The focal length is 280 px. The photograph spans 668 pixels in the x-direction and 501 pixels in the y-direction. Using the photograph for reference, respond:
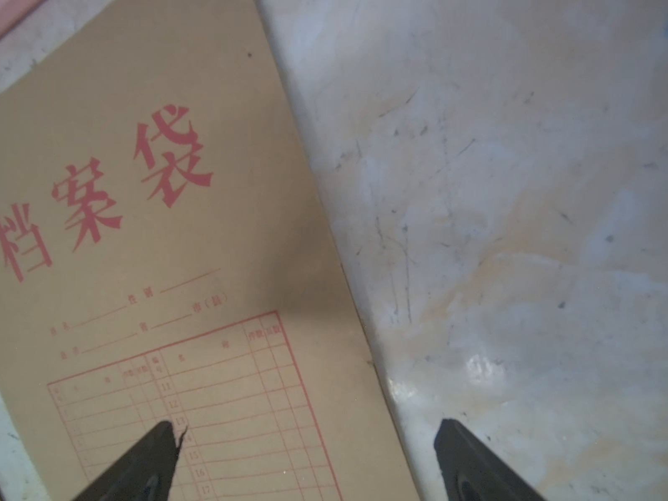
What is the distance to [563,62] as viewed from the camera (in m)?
0.10

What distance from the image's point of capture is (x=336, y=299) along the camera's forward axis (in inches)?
4.63

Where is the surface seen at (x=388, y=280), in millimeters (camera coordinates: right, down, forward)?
(21, 12, 114)

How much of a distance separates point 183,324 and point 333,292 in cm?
7.8

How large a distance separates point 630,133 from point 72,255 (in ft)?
0.78

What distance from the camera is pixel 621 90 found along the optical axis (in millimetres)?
97

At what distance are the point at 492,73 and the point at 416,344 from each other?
0.09 metres

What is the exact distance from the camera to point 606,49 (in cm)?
9.6

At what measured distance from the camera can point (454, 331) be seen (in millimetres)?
113

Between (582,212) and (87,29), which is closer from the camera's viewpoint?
(582,212)

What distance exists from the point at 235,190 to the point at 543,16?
118mm

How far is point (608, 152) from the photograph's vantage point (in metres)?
0.10

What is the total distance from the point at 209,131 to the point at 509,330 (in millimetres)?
140

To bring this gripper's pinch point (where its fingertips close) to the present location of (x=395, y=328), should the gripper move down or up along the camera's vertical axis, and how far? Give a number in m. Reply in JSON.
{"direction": "up", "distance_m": 0.025}

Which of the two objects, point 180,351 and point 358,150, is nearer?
point 358,150

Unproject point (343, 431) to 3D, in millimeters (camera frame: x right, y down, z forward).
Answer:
(4, 77, 125)

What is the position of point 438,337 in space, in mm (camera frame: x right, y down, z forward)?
(41, 32, 114)

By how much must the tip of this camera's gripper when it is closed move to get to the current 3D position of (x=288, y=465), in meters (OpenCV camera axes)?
(-0.015, 0.043, 0.040)

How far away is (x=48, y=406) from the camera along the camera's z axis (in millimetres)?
157

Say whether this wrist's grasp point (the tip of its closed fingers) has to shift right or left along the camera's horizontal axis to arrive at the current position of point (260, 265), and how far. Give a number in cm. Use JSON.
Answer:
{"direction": "left", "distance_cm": 2.5}

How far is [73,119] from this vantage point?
129 millimetres

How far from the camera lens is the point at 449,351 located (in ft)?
0.37

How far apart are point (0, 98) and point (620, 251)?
280 millimetres

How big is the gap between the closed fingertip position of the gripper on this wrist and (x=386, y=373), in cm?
4.1
